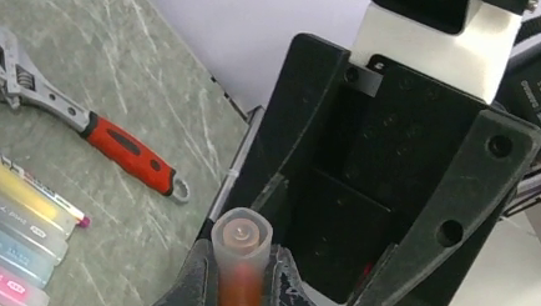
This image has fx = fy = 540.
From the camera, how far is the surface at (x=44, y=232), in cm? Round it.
around 40 centimetres

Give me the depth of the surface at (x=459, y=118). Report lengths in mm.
around 192 millimetres

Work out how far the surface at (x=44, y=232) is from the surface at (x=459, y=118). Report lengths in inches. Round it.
around 13 inches

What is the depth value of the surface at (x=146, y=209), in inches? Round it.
around 21 inches

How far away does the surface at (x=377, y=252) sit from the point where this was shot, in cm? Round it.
around 21 centimetres

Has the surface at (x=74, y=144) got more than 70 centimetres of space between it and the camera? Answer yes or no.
no

